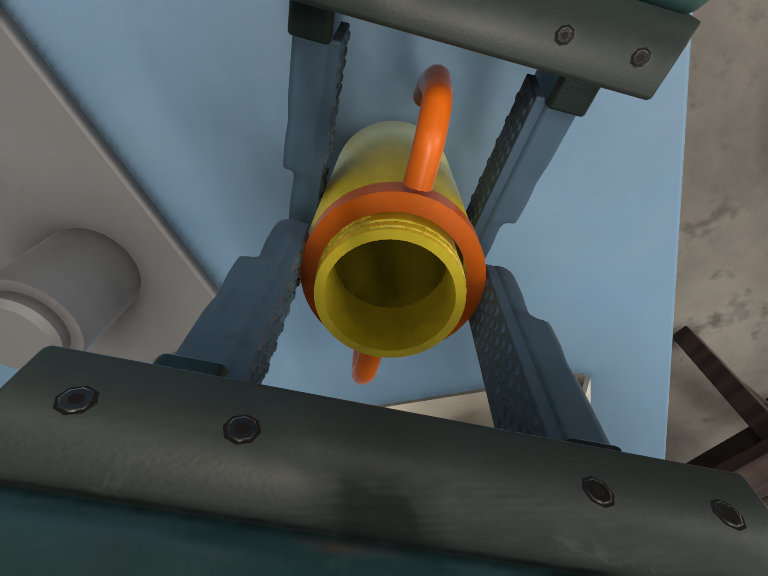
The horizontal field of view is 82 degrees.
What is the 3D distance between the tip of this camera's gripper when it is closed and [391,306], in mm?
30

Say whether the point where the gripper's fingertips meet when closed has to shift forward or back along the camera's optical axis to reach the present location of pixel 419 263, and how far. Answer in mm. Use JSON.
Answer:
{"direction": "forward", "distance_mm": 50}

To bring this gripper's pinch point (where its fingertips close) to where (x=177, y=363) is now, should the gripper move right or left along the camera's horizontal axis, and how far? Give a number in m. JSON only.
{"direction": "left", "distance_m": 0.039}

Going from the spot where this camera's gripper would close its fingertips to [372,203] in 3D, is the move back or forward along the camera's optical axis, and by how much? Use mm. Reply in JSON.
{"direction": "back", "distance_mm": 23}

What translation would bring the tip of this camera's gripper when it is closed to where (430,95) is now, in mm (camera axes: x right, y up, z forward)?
(10, 47, -30)

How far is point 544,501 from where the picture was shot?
0.194 feet

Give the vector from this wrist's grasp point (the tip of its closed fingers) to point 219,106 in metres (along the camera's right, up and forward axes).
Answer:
(-0.084, 0.083, 0.065)

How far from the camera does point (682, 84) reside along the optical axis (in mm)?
208

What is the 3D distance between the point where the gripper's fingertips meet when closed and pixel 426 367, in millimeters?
164

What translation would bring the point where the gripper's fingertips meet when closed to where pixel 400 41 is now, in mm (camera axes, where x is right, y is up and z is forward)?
(5, 106, 48)

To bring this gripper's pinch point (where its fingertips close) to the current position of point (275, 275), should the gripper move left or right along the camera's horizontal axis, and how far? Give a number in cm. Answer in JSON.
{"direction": "left", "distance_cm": 3.1}

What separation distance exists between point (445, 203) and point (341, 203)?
31mm

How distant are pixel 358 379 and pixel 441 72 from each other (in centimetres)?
11.0

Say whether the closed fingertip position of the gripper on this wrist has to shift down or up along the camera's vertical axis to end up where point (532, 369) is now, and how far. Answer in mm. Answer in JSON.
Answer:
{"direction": "down", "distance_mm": 26}

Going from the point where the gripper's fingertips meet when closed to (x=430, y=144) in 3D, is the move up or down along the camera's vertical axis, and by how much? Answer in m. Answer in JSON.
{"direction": "up", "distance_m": 0.033}

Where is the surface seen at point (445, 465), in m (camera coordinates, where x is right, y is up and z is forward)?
(0.008, -0.024, 0.060)

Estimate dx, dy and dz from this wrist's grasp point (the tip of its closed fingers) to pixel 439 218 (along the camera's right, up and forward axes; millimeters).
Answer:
(14, 14, -21)

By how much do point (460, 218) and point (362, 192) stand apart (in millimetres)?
30

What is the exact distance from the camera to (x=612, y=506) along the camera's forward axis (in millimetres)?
61

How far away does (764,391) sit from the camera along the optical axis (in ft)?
4.34
